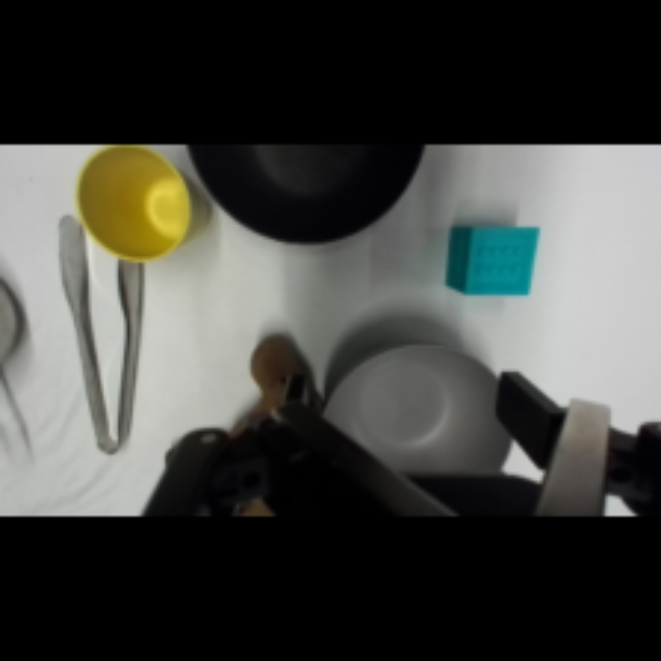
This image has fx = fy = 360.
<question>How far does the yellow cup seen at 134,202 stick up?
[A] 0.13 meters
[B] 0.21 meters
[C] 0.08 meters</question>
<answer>[C] 0.08 meters</answer>
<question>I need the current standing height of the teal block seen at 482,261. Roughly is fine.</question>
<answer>0.05 meters</answer>
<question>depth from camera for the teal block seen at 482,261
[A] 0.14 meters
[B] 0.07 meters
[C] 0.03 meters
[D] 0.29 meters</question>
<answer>[D] 0.29 meters</answer>
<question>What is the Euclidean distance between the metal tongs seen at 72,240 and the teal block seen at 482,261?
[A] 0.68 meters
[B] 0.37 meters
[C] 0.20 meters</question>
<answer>[B] 0.37 meters</answer>
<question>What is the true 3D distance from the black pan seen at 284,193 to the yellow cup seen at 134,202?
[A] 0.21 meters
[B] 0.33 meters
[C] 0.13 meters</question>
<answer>[C] 0.13 meters</answer>
